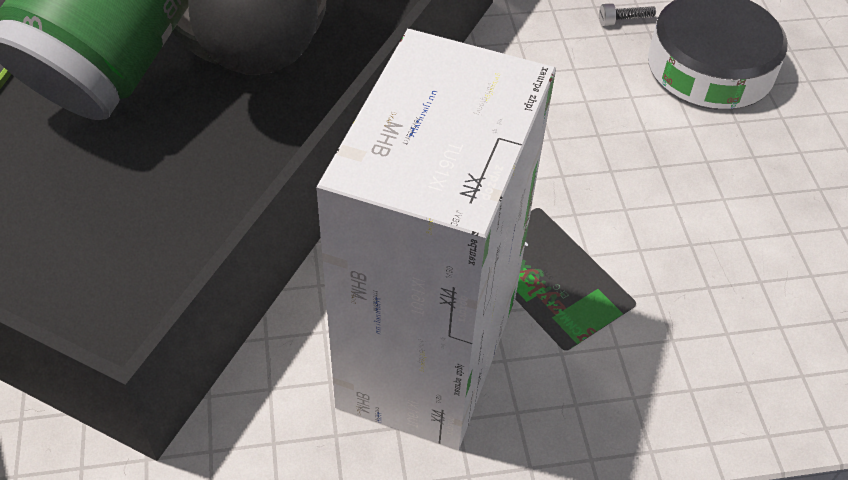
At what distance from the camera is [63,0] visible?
53.9cm

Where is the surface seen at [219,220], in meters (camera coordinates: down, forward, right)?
(-0.011, 0.577, -0.119)

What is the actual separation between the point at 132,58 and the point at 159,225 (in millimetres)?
96

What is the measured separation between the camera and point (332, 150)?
21.31 inches

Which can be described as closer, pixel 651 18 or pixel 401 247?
pixel 401 247

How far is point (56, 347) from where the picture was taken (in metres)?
0.44

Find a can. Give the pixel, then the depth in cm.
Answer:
(717, 52), 63.2 cm

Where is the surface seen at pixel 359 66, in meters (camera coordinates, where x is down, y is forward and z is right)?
(-0.115, 0.661, -0.043)

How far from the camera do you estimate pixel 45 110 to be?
62.8cm

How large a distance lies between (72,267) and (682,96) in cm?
39.1

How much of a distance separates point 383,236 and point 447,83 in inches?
2.87

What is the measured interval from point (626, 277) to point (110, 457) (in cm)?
29.2

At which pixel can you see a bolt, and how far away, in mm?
(615, 14), 688 mm

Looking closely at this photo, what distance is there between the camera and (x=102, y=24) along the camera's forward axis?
545 mm

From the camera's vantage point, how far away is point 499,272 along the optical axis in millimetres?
437

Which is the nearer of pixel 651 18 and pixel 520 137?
pixel 520 137

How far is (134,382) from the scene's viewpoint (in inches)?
17.11

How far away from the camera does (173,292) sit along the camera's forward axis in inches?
21.46

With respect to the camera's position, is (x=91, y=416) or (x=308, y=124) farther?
(x=308, y=124)
